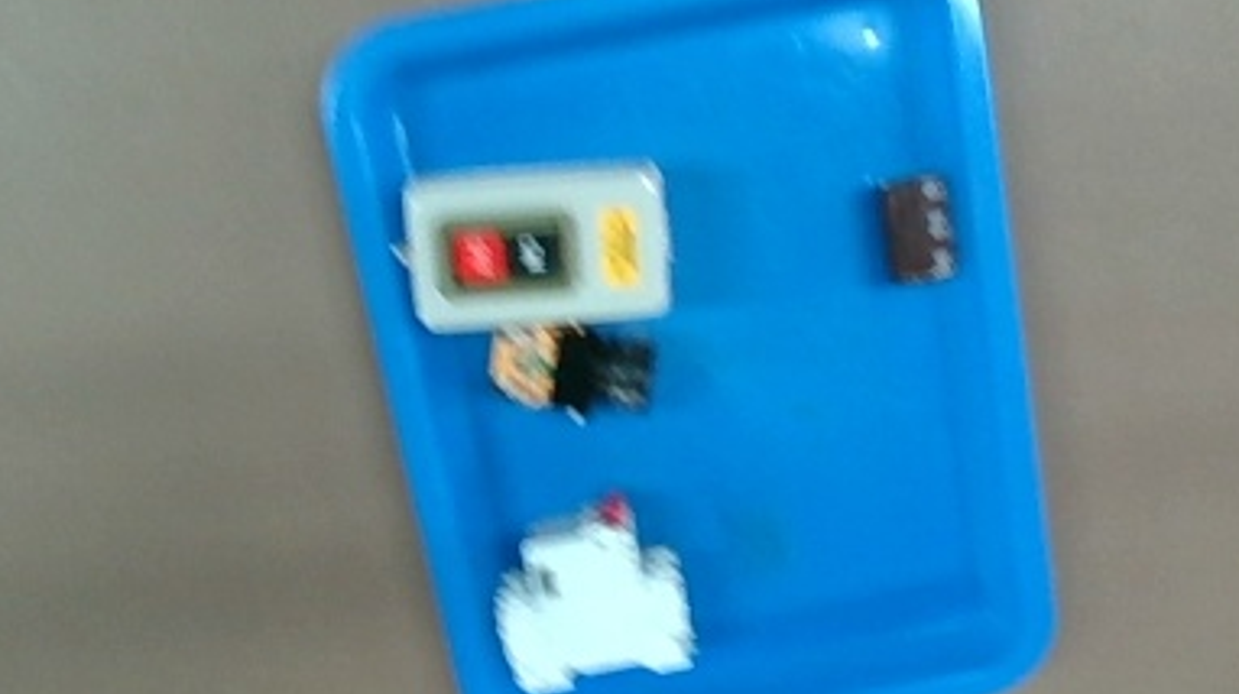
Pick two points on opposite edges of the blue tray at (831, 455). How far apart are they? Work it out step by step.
Actual size ≈ 26.2 cm
Edge pixels: (398, 414), (1012, 297)
Apparent size = √((1012 − 398)² + (414 − 297)²) = 625 px
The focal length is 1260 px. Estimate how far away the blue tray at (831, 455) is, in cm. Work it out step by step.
Distance = focal length × actual size ÷ apparent size = 1260 × 26.2 ÷ 625 = 52.8 cm
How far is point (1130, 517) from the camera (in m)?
0.582
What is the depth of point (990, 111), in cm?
51.1
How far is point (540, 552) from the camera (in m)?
0.536
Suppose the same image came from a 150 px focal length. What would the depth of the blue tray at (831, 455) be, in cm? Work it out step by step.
Distance = focal length × actual size ÷ apparent size = 150 × 26.2 ÷ 625 = 6.3 cm
